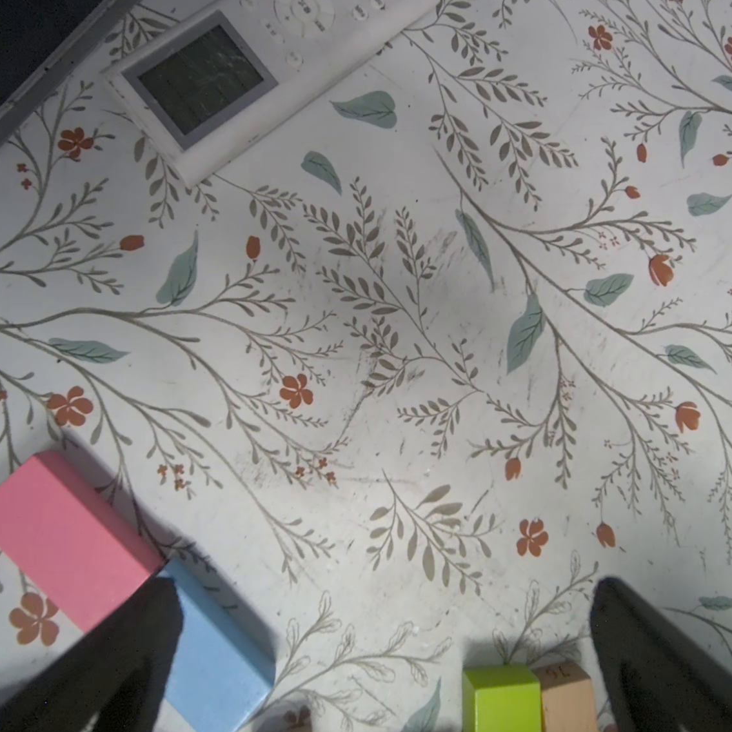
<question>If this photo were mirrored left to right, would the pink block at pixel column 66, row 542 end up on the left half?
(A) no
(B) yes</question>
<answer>(A) no</answer>
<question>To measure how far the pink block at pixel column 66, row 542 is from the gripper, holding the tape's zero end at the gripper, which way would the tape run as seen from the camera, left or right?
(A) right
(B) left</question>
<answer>(B) left</answer>
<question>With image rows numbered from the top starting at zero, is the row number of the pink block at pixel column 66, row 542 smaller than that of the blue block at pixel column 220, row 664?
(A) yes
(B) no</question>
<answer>(A) yes</answer>
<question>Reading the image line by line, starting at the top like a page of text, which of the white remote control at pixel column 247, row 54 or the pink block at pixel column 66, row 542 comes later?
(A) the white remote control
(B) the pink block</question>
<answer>(B) the pink block</answer>
